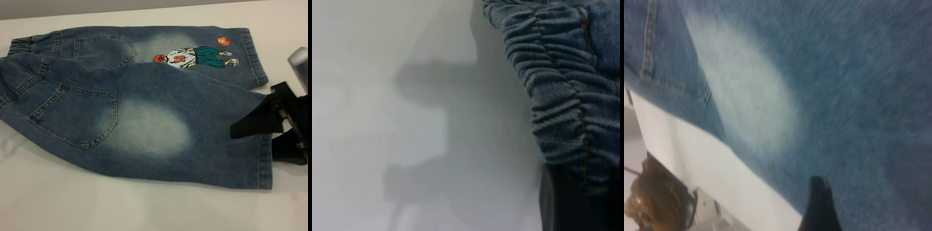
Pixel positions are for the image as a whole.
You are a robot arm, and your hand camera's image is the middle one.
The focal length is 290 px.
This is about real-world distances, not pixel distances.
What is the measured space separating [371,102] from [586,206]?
0.162 meters

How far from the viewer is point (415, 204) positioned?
212mm

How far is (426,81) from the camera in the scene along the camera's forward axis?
211 millimetres

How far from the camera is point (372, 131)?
0.210m

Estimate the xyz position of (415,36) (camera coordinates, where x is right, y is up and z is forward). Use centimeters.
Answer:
(-3.8, 5.9, 21.1)

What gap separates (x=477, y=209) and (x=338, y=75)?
0.450ft

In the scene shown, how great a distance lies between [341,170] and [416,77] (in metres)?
0.084

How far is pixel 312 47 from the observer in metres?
0.203

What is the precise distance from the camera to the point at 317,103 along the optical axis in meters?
0.205

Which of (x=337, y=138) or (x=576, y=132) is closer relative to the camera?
(x=576, y=132)

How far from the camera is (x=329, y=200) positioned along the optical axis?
0.209 metres

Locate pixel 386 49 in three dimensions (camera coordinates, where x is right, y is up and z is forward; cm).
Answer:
(-5.8, 5.0, 21.0)

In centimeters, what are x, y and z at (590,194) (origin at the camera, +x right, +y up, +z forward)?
(4.7, -2.9, 11.5)

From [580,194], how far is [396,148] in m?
0.141

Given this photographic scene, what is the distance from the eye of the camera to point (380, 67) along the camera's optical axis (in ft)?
0.689

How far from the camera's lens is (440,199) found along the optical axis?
8.38 inches

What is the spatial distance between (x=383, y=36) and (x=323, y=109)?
6.6cm

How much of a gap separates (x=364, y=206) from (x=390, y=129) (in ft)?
0.188

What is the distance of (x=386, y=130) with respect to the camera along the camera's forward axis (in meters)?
0.211

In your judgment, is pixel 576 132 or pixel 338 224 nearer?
pixel 576 132
